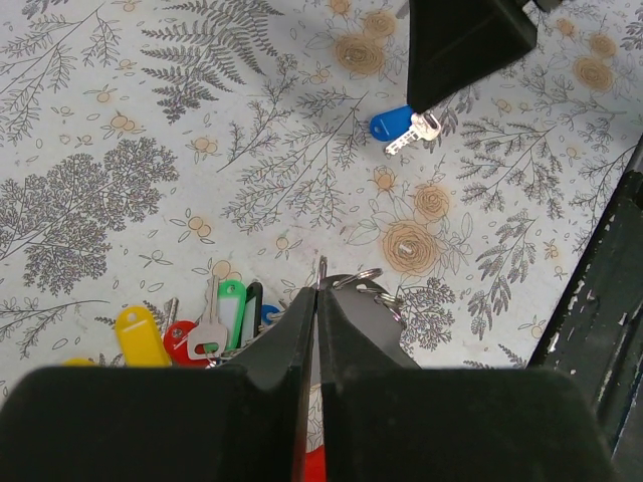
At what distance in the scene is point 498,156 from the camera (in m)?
0.309

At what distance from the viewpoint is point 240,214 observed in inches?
10.35

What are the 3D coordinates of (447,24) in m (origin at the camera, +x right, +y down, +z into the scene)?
(0.061, -0.110, 0.192)

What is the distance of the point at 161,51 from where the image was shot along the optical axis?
0.297m

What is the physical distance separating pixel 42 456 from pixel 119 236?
0.244m

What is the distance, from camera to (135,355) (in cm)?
22.2

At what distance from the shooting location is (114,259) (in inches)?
9.50

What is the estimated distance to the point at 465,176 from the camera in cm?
29.8

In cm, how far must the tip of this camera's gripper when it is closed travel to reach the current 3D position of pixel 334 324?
4.5

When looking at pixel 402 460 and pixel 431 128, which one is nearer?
pixel 402 460

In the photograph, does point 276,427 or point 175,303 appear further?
point 175,303

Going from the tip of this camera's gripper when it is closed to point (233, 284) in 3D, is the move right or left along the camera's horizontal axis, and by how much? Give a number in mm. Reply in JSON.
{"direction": "left", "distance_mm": 52}

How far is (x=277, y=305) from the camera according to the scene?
0.808ft

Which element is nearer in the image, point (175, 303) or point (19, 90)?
point (175, 303)

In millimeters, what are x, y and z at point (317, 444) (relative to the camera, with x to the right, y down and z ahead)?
(-3, 114, 224)

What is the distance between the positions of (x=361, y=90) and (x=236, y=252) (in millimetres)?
165

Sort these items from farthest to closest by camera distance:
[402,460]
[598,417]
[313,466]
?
[598,417] → [313,466] → [402,460]

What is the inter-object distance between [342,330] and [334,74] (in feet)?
0.870

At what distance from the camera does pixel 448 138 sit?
30.8 cm

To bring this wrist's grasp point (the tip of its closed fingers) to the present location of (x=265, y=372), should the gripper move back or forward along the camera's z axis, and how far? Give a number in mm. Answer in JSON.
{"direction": "back", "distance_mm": 77}

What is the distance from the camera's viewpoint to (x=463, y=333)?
257mm

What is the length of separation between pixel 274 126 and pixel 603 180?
0.880 ft

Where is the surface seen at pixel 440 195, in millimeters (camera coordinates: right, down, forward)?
(86, -38, 289)

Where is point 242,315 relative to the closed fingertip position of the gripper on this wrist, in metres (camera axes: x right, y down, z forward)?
(-0.045, 0.023, 0.085)

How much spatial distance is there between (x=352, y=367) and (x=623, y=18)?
49.4 centimetres

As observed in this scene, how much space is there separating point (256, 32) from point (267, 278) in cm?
20.6

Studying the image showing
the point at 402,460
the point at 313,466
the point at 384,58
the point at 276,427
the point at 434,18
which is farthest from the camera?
the point at 384,58
